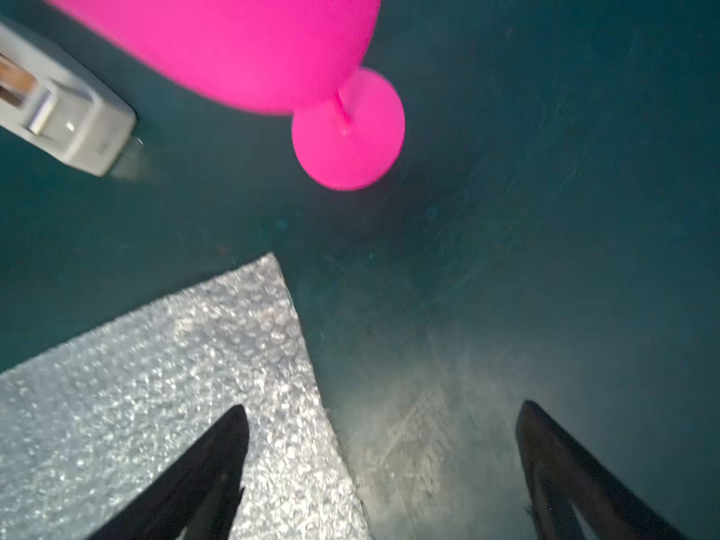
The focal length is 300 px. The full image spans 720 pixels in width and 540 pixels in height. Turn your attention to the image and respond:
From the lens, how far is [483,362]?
180 millimetres

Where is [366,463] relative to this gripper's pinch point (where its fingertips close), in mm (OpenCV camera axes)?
(0, 64, 94)

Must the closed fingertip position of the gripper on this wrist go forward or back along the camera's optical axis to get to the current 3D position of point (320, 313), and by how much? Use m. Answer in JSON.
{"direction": "forward", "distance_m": 0.103}

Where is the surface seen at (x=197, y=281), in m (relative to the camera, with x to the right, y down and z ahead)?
(-0.112, 0.007, 0.216)

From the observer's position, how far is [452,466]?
0.596 ft

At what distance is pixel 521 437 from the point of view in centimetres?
9.4

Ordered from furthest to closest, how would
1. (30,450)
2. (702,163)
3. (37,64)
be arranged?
(30,450) > (37,64) > (702,163)

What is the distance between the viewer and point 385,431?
18.9 cm

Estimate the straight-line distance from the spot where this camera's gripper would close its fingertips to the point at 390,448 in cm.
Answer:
10.7

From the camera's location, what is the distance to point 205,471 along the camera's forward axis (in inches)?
3.08

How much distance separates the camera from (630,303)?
16.7 cm

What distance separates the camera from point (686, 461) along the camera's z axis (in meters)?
0.16

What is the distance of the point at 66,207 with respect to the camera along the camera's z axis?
23.9 cm

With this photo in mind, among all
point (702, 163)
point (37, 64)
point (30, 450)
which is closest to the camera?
point (702, 163)

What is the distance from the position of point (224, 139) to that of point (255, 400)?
0.17 meters

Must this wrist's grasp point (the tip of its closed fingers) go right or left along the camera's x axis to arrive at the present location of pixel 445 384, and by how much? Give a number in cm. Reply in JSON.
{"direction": "right", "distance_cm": 4.7}

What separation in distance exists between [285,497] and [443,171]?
0.713 feet

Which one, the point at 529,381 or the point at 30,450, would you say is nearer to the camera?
the point at 529,381

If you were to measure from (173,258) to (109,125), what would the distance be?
9.2 centimetres

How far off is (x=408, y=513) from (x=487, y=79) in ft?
0.84

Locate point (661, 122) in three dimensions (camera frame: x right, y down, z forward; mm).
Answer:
(178, -81, 167)

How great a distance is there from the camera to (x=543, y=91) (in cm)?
17.9

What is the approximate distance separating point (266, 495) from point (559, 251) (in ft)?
0.76

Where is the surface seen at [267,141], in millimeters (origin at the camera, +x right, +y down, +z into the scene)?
(-64, -84, 211)

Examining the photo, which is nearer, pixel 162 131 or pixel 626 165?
pixel 626 165

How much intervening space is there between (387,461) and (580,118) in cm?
22.8

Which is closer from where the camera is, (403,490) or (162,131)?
(403,490)
